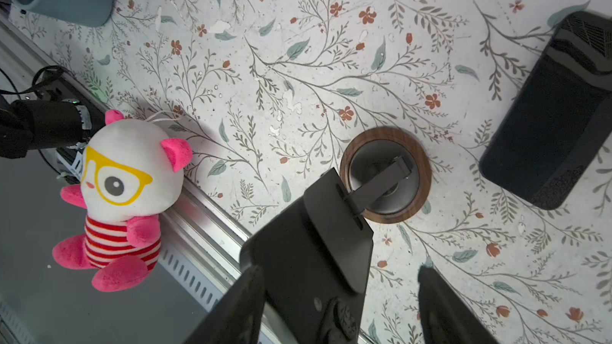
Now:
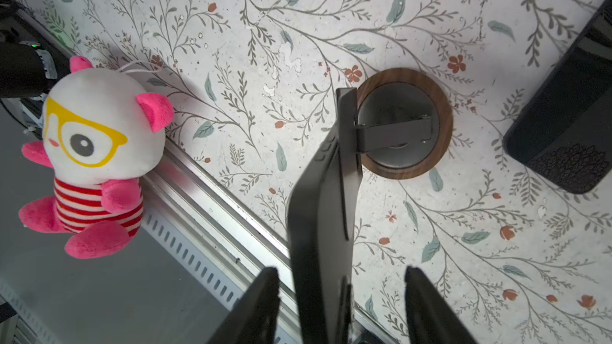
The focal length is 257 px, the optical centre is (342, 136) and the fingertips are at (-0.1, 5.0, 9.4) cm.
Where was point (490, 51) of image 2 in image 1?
[459, 89]
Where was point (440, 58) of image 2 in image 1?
[418, 97]
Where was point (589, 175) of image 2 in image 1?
[559, 193]
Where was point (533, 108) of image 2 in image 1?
[500, 135]
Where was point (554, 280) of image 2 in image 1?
[542, 294]
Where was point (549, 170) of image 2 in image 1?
[523, 190]
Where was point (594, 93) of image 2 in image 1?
[550, 121]
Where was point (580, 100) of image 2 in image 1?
[539, 127]
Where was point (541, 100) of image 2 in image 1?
[507, 128]
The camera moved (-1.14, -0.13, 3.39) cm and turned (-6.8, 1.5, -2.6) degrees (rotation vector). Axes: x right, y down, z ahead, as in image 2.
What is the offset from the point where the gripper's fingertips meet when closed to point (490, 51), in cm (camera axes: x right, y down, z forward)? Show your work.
Same point in image 1: (459, 89)
Lens distortion: small
Without the rotation = (459, 89) rotated by (6.8, -1.5, 2.6) degrees = (457, 63)
Shift in x = 457 - 490 = -33 px
Pixels from centre = 457 - 342 = 115 px
Depth = (focal length × move right - pixels from centre × move ahead) / shift = (257 × (-1.14) - 115 × 3.39) / (-33) = (-292.98 - 389.85) / (-33) = -682.83 / (-33) = 20.7 cm
Right of the camera ≈ 12.0 cm
Down from the camera ≈ -6.4 cm
From the fingertips = (right, down, depth) - fingertips = (12.0, -6.4, 20.7) - (-0.1, 5.0, 9.4) = (12.1, -11.4, 11.3) cm
Between the fingers? no
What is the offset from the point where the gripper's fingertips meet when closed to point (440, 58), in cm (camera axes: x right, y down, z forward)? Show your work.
Same point in image 1: (418, 97)
Lens distortion: small
Without the rotation = (418, 97) rotated by (6.8, -1.5, 2.6) degrees = (415, 69)
Shift in x = 415 - 440 = -25 px
Pixels from centre = 415 - 342 = 73 px
Depth = (focal length × move right - pixels from centre × move ahead) / shift = (257 × (-1.14) - 73 × 3.39) / (-25) = (-292.98 - 247.47) / (-25) = -540.45 / (-25) = 21.6 cm
Right of the camera ≈ 8.3 cm
Down from the camera ≈ -6.1 cm
From the fingertips = (right, down, depth) - fingertips = (8.3, -6.1, 21.6) - (-0.1, 5.0, 9.4) = (8.4, -11.1, 12.2) cm
Between the fingers? no
